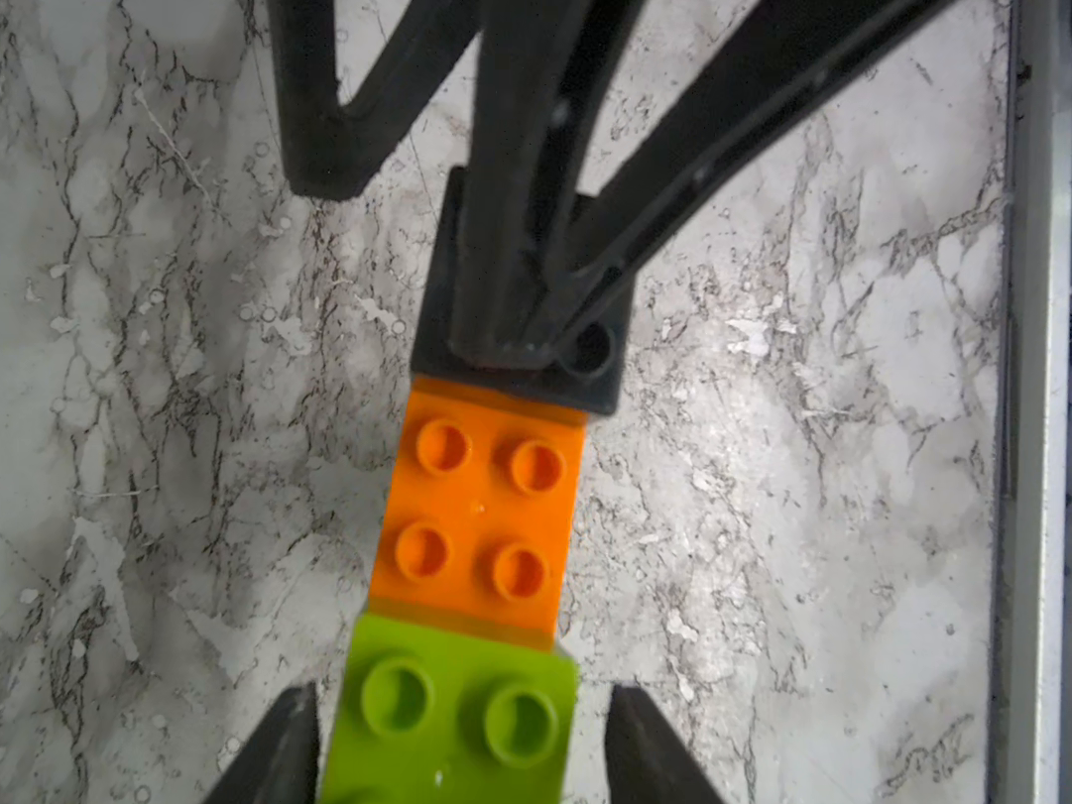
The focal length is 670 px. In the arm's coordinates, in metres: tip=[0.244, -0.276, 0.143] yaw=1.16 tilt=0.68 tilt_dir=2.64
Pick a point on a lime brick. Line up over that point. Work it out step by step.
Lime brick: pixel (443, 775)
Where the gripper would land: (453, 718)
Gap right in the picture: about -0.002 m
Gap up in the picture: about -0.002 m
Picture right, in the arm's axes = (cos(yaw), sin(yaw)) = (cos(1.16), sin(1.16)) = (0.399, 0.917)
Picture up, in the arm's axes = (-sin(yaw), cos(yaw)) = (-0.917, 0.399)
Move = gap right * picture right + gap up * picture up = -0.002 * (0.399, 0.917) + (-0.002) * (-0.917, 0.399) = (0.001, -0.003) m
Target = tip + move = (0.244, -0.276) + (0.001, -0.003) = (0.245, -0.279) m
Length of the move = sqrt(0.001^2 + (-0.003)^2) = 0.003 m
Lined up before moving (within 0.02 m)? 0.003 < 0.02, so yes
